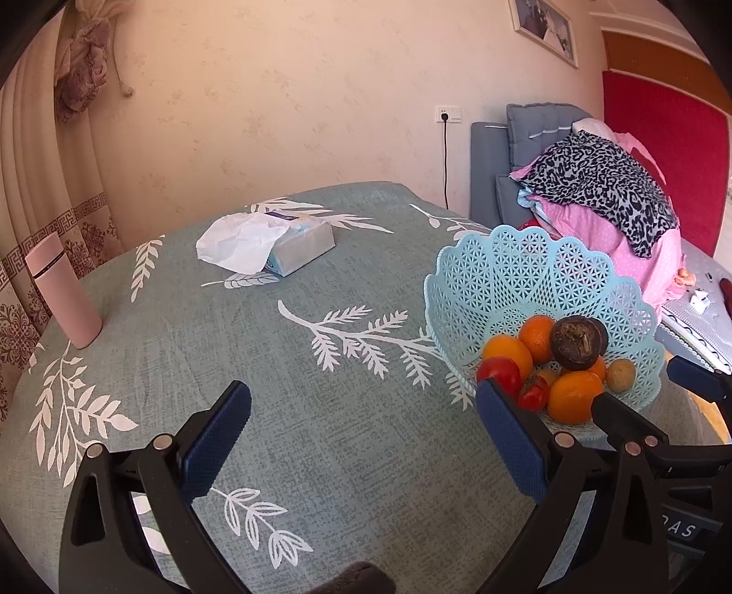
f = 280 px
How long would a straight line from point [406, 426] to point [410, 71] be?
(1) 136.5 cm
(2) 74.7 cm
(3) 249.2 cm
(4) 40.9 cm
(1)
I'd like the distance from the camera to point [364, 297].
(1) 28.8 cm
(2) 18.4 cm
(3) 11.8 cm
(1)
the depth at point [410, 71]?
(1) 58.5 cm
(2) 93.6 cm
(2)
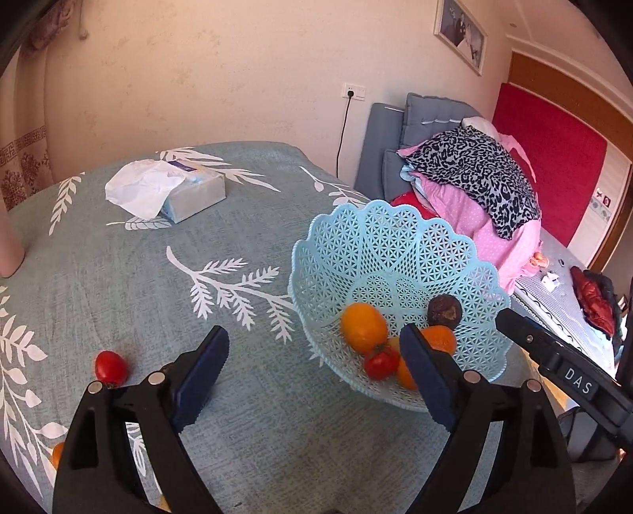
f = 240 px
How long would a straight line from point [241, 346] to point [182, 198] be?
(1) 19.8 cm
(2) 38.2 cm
(1)
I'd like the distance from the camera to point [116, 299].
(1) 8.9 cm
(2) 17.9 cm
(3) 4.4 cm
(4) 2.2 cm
(2)
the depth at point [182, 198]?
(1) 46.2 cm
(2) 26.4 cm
(2)
